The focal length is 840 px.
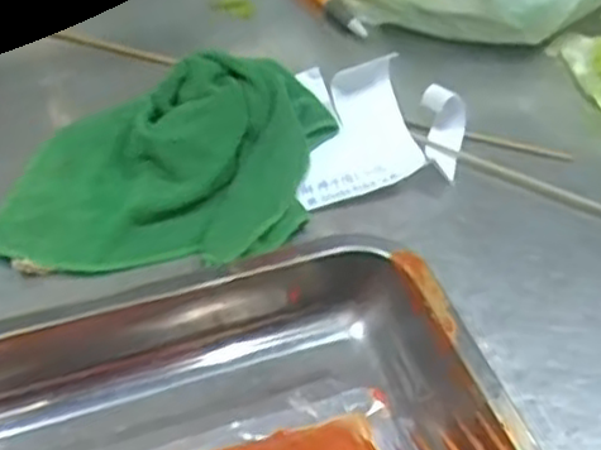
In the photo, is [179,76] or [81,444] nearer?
[81,444]

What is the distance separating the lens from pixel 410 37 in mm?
677

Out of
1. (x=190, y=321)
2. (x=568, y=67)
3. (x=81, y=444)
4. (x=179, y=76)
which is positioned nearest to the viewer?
(x=81, y=444)

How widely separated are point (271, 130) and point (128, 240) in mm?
113

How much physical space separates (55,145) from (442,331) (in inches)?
10.94

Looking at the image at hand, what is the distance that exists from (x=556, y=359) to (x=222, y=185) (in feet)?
0.703

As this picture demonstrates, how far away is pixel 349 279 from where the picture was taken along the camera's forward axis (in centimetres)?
45.8

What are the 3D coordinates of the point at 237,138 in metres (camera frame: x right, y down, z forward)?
(-0.039, -0.053, 0.516)

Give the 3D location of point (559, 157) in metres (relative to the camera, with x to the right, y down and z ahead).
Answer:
(0.177, -0.046, 0.583)

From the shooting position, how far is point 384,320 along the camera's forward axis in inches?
17.33

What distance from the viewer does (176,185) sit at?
503 millimetres

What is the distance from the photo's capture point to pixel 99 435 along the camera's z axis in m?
0.400

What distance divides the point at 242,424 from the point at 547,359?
17.4 cm

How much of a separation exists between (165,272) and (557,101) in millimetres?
346

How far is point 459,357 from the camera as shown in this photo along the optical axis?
15.69 inches

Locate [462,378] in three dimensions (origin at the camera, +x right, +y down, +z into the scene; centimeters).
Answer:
(7.6, 7.2, 39.5)

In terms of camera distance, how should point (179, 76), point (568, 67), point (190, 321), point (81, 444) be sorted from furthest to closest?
point (568, 67) → point (179, 76) → point (190, 321) → point (81, 444)

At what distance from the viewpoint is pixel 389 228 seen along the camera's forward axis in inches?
20.39

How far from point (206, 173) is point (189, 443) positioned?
0.169 meters

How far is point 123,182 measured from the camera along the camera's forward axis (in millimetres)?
510

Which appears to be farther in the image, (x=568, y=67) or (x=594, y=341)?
(x=568, y=67)

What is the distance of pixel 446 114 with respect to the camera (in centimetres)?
58.6

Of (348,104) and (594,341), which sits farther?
(348,104)
